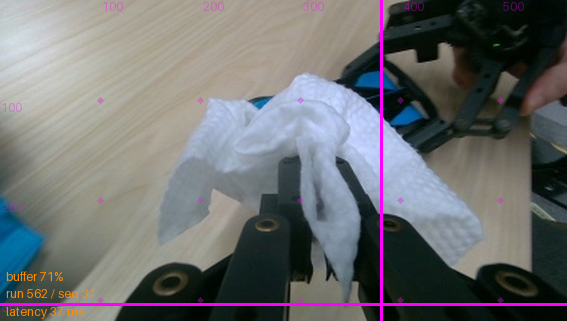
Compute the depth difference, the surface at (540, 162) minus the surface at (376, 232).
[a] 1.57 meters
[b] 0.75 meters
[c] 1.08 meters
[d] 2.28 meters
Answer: [c]
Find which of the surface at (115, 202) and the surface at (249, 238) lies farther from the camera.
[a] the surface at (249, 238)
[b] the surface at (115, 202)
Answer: [b]
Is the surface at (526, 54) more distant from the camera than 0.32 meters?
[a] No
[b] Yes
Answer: [a]
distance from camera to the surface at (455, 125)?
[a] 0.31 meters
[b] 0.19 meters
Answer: [b]
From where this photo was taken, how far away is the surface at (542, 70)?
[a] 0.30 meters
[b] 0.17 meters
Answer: [b]
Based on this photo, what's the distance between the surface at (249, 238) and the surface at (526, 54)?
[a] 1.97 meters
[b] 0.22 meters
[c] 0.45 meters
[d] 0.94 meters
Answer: [b]
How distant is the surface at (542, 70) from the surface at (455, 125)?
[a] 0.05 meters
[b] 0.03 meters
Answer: [a]
